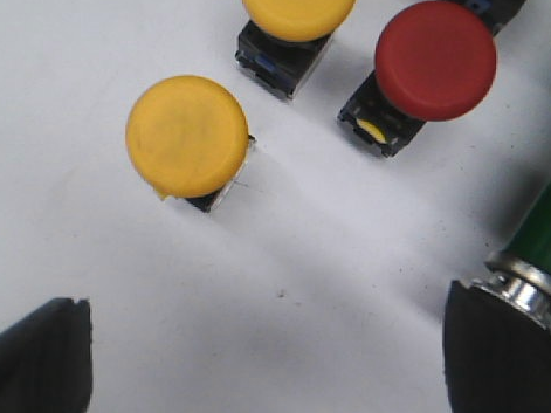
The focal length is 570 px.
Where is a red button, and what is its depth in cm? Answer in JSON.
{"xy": [435, 55], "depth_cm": 18.4}
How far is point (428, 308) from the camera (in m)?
0.252
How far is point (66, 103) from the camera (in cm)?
25.6
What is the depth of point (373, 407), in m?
0.248
